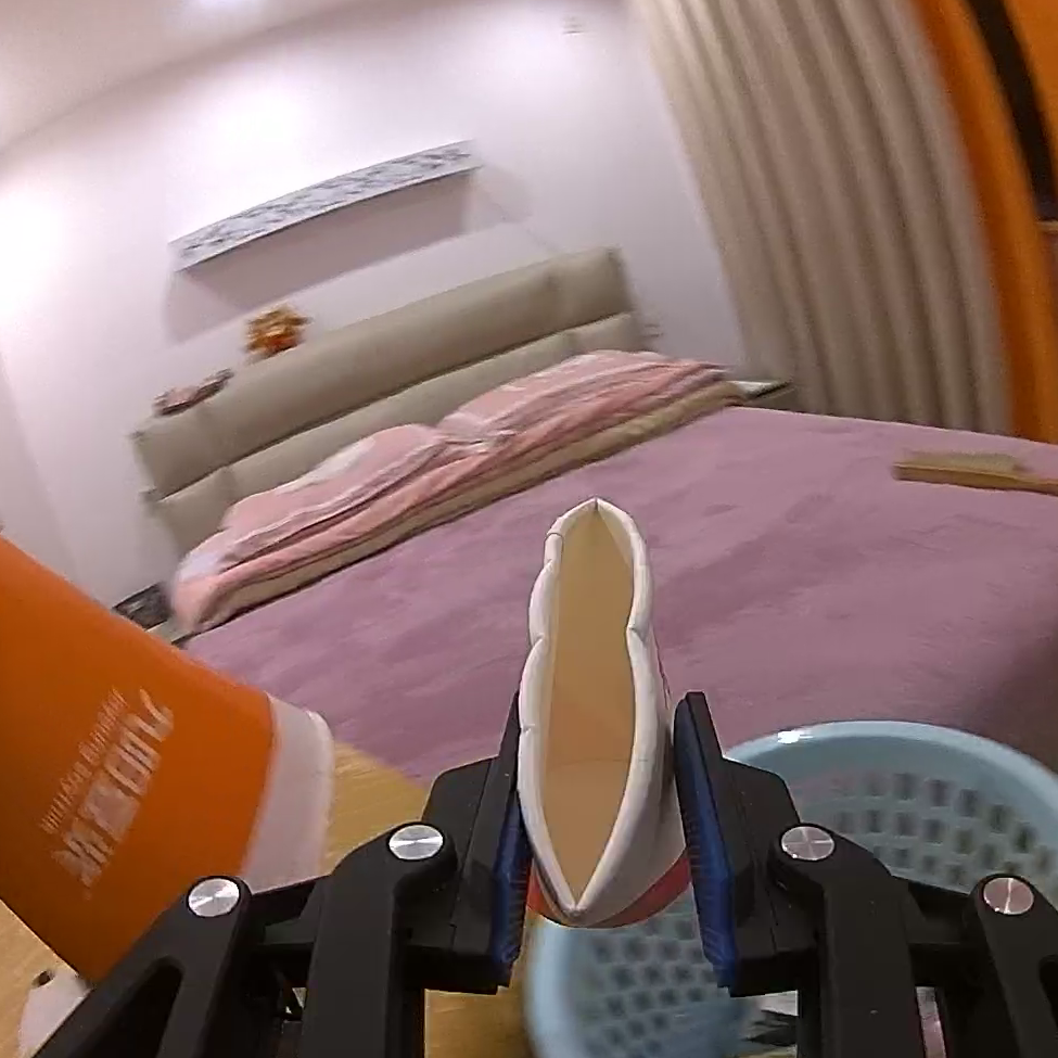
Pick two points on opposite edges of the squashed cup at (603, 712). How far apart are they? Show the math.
Real size ≈ 2.3 cm
Edges: (519, 720), (669, 706)
Size in the image = √((669 - 519)² + (720 - 706)²) = 151 px
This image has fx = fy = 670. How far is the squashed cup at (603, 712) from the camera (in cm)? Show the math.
Depth = focal length × real size / size in the image = 670 × 2.3 / 151 = 10.2 cm
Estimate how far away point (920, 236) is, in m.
1.563
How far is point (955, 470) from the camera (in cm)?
99.0
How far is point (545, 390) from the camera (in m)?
1.895
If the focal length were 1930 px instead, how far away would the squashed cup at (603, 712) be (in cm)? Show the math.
Depth = focal length × real size / size in the image = 1930 × 2.3 / 151 = 29.4 cm
